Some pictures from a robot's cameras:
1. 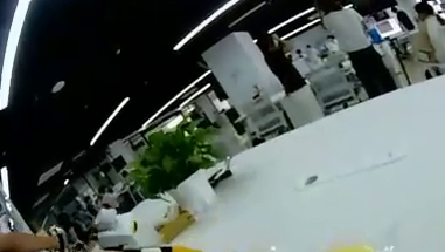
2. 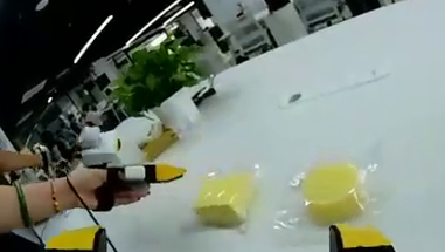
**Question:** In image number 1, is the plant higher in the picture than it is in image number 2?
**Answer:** No

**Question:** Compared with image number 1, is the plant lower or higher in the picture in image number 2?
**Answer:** Higher

